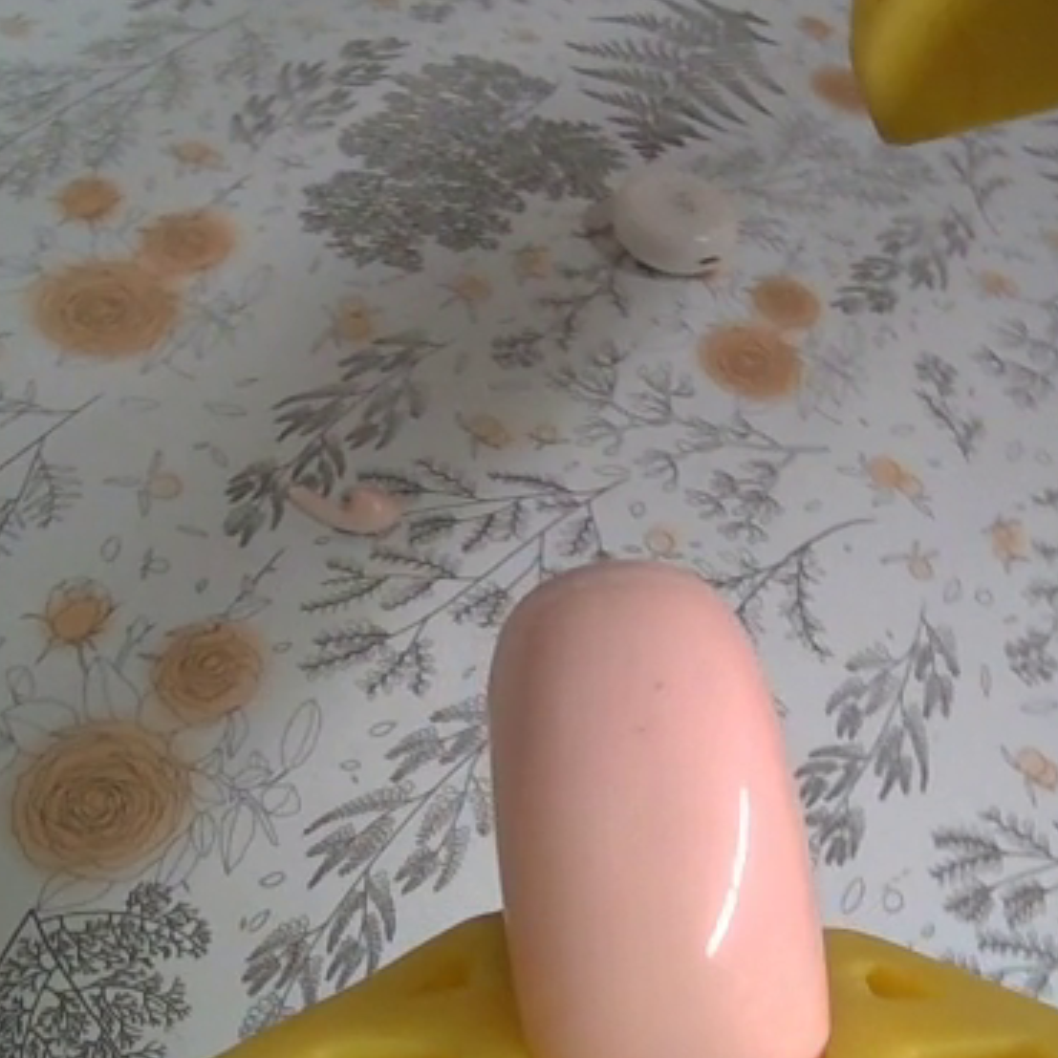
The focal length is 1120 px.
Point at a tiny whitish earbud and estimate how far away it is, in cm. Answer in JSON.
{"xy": [675, 213], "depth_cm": 43.1}
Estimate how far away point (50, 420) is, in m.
0.331
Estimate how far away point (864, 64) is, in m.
0.151
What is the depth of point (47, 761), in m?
0.272
